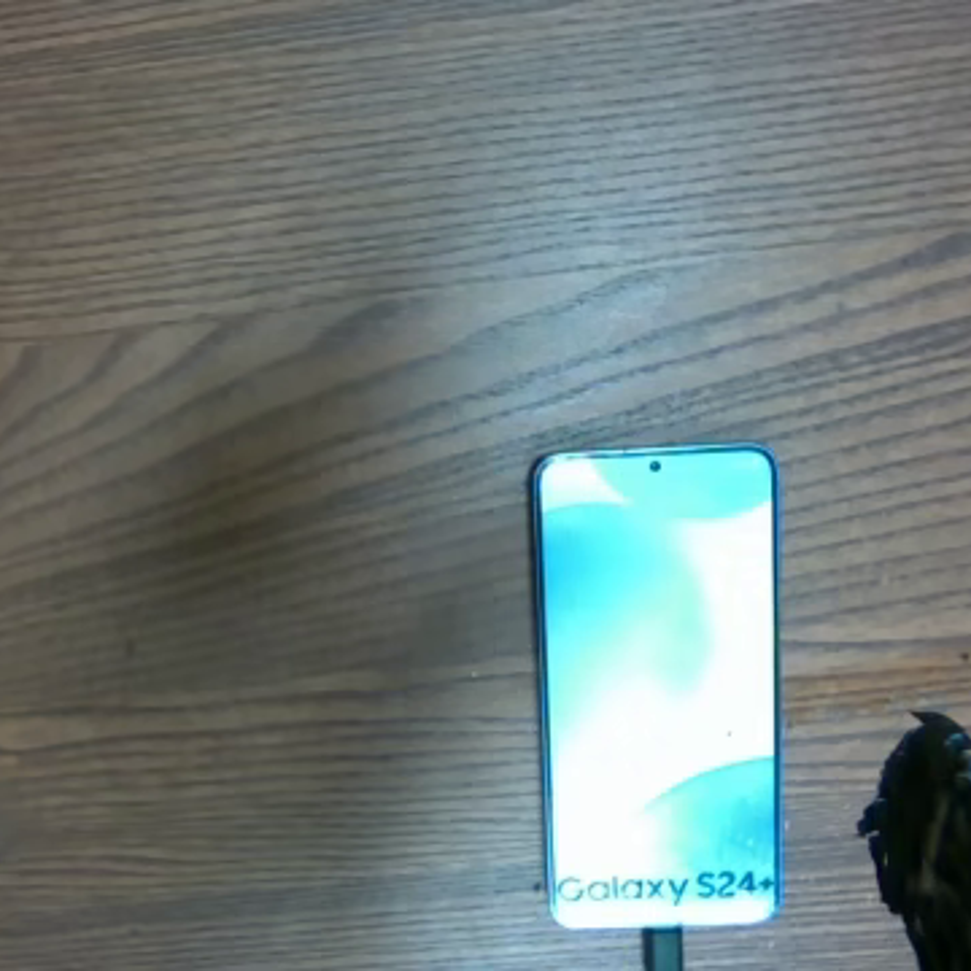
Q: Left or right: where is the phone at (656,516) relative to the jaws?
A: right
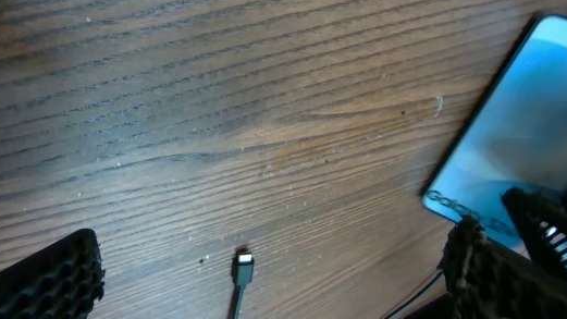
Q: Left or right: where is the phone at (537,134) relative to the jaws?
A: right
